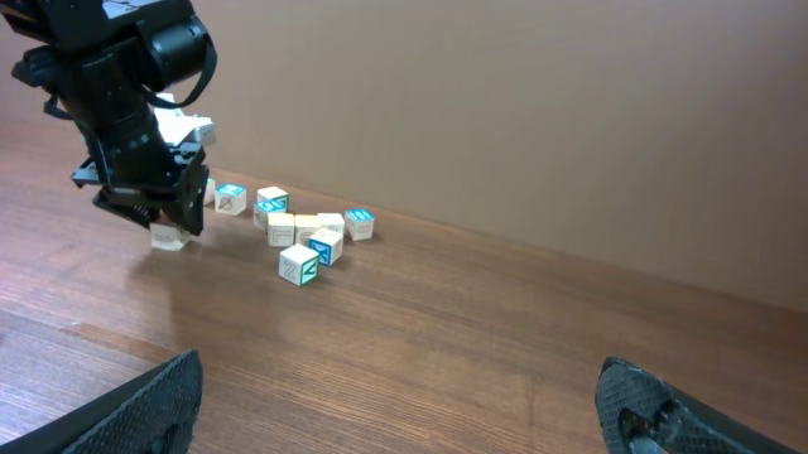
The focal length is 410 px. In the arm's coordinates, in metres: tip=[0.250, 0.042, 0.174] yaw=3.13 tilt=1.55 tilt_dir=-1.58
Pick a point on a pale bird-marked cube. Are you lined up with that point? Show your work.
Pale bird-marked cube: at (298, 264)
Spot straight below the gripper: below the image
Offset right in the image ≈ -0.078 m
Offset up in the image ≈ 0.290 m
Image right, in the arm's axes = (cos(yaw), sin(yaw)) = (cos(3.13), sin(3.13)) = (-1.000, 0.012)
Image up, in the arm's axes = (-sin(yaw), cos(yaw)) = (-0.012, -1.000)
Move = offset right × image right + offset up × image up = -0.078 × (-1.000, 0.012) + 0.290 × (-0.012, -1.000) = (0.075, -0.291) m
New position = tip + move = (0.250, 0.042) + (0.075, -0.291) = (0.325, -0.249) m
Distance to move = √(0.075² + (-0.291)²) = 0.301 m
Lined up (within 0.02 m)? 0.301 ≥ 0.02, so no
